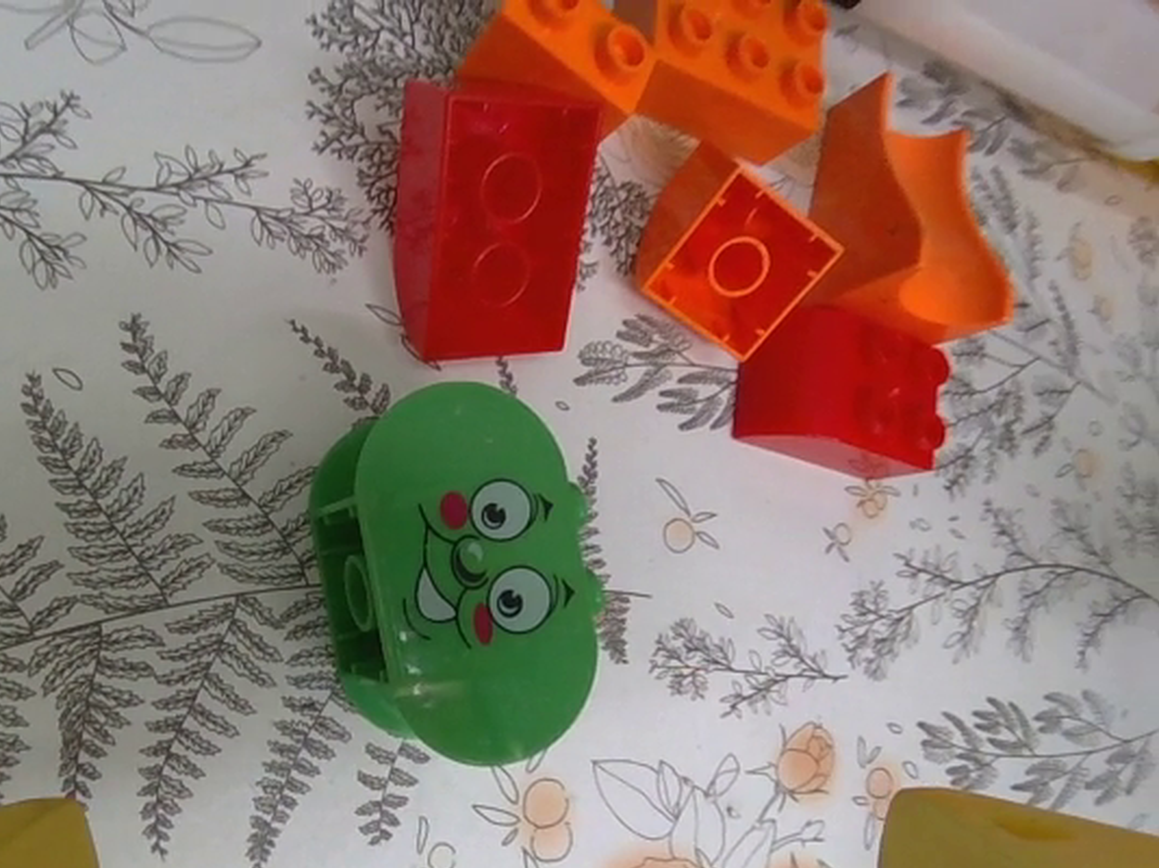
Question: Say how far the round green brick @ (456, 576) is from the red brick @ (489, 218). Round it. Use a full sentence.
Answer: A straight line from the round green brick @ (456, 576) to the red brick @ (489, 218) would be 7 centimetres long.

Question: Is the red brick @ (489, 218) more than 2 centimetres wide, edge to edge?
Answer: yes

Question: Need depth of the fern-patterned bench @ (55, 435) from the camera. Round it. Tell me briefly.
Answer: The depth of the fern-patterned bench is 14 centimetres.

